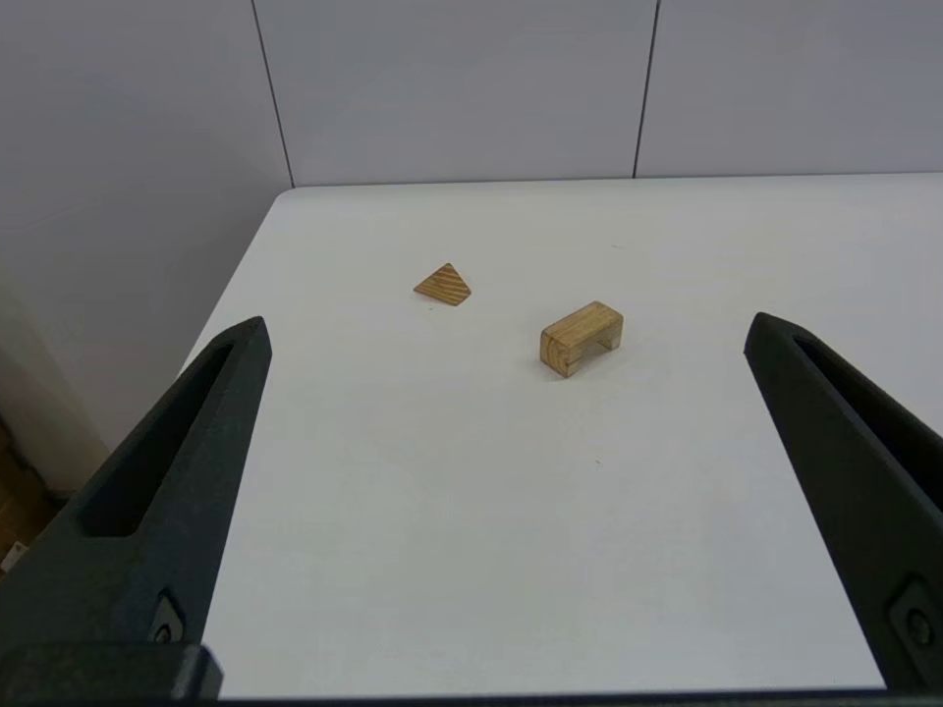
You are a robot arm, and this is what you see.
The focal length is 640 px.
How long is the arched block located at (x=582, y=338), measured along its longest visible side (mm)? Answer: 70 mm
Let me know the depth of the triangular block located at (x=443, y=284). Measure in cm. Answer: 57.1 cm
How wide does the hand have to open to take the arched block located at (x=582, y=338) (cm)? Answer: 3.8 cm
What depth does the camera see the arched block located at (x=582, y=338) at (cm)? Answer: 46.6 cm
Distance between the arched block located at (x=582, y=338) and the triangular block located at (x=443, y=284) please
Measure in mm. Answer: 158 mm
